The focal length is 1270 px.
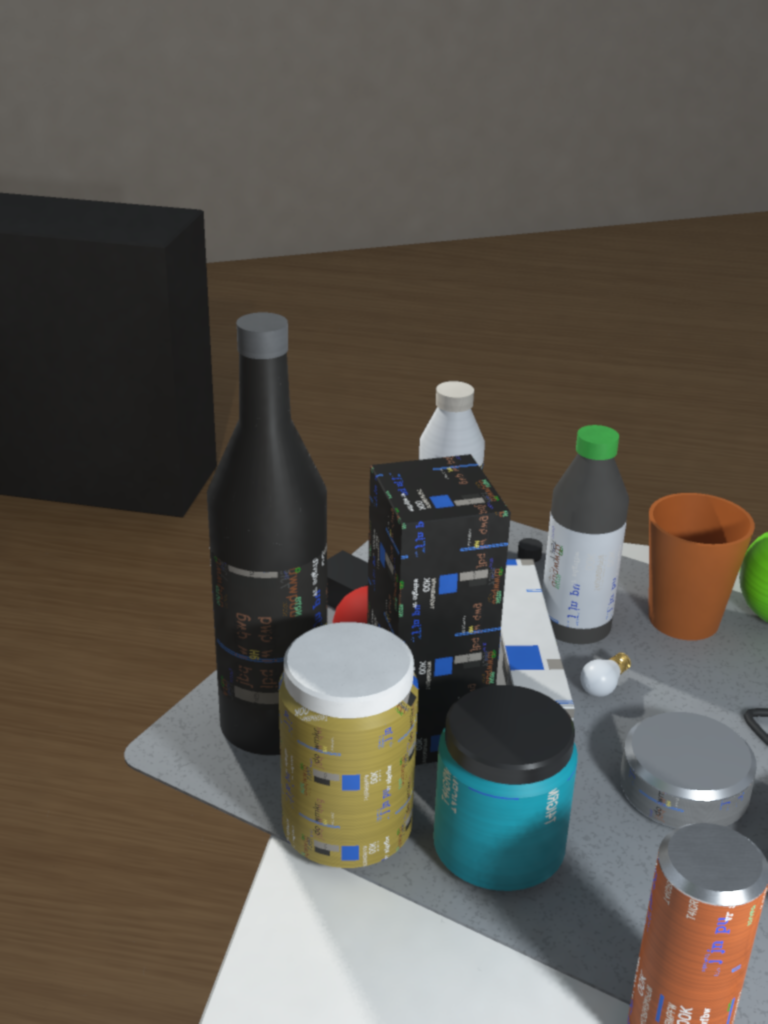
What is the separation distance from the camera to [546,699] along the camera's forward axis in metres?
0.767

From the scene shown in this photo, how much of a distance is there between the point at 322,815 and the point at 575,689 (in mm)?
259

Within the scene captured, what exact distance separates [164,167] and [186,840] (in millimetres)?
2188

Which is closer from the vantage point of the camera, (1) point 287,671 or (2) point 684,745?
(1) point 287,671

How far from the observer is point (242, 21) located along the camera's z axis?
3.236 metres

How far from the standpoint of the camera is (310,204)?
3537mm

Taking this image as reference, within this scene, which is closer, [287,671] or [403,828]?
[287,671]

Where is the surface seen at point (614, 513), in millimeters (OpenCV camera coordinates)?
(169, 1, 928)

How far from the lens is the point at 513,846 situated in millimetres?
742

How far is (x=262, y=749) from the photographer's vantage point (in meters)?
0.865

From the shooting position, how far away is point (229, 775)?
85.0cm

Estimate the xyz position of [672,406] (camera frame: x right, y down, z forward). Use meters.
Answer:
(0.637, -0.233, 2.801)

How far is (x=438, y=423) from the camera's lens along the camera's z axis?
1.019 m

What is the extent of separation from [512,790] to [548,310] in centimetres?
266.2

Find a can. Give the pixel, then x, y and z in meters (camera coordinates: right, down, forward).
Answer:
(687, 770), at (0.194, 0.165, 0.813)

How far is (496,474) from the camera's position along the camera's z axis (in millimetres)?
2517

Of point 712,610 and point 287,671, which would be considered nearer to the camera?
point 287,671

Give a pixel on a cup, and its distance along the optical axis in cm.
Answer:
(693, 568), 94.9 cm

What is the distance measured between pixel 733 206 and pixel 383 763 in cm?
361.2
